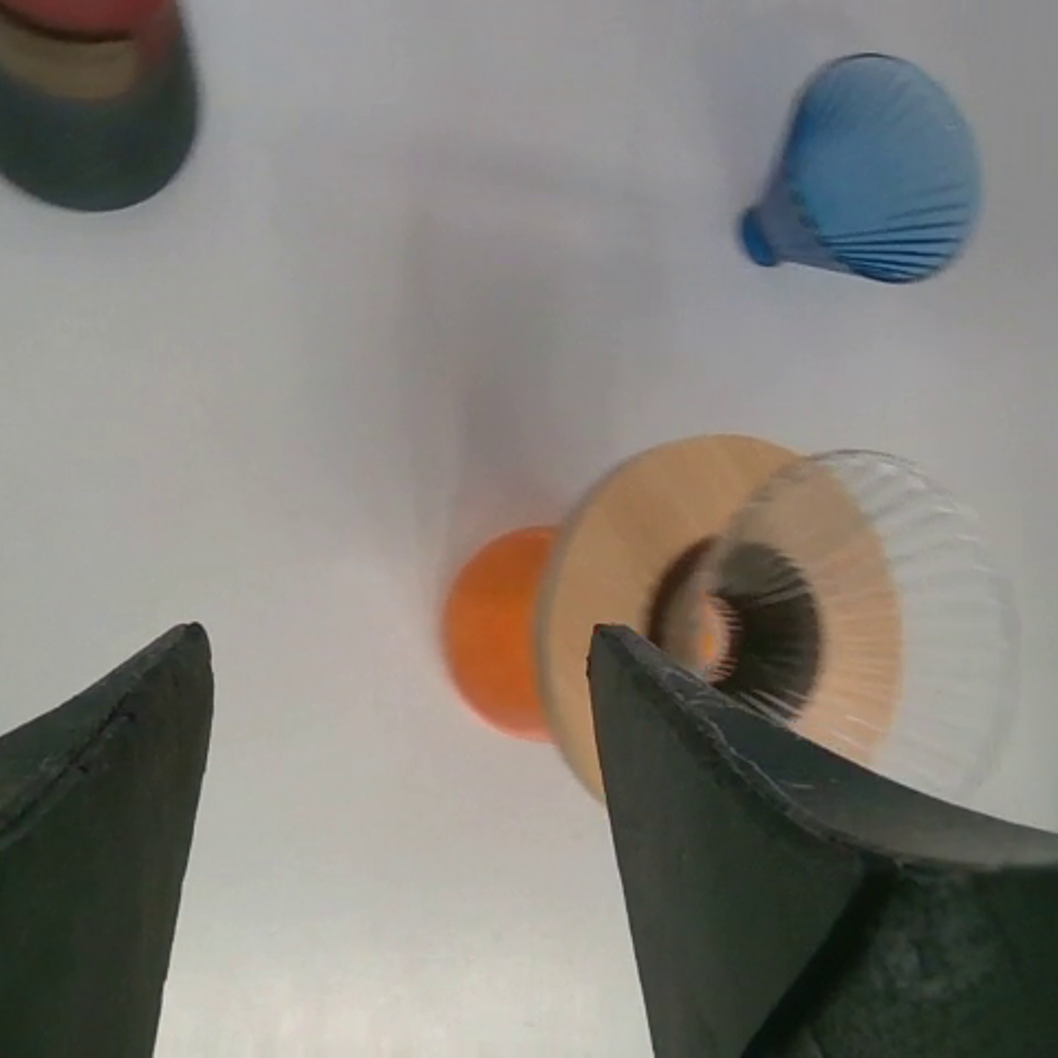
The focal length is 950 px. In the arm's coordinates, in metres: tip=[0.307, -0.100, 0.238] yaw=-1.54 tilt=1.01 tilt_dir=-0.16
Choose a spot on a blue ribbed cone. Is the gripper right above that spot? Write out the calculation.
Blue ribbed cone: pixel (869, 203)
Where the gripper would land: (229, 637)
Offset right in the picture ~ 0.264 m
Offset up in the picture ~ 0.185 m
Picture right, in the arm's axes = (cos(yaw), sin(yaw)) = (cos(-1.54), sin(-1.54)) = (0.031, -1.000)
Picture up, in the arm's axes = (-sin(yaw), cos(yaw)) = (1.000, 0.031)
Move = offset right * picture right + offset up * picture up = 0.264 * (0.031, -1.000) + 0.185 * (1.000, 0.031) = (0.193, -0.258) m
Target = tip + move = (0.307, -0.100) + (0.193, -0.258) = (0.500, -0.358) m
Length of the move = sqrt(0.193**2 + (-0.258)**2) = 0.322 m
Lined up (within 0.02 m)? 0.322 >= 0.02, so no
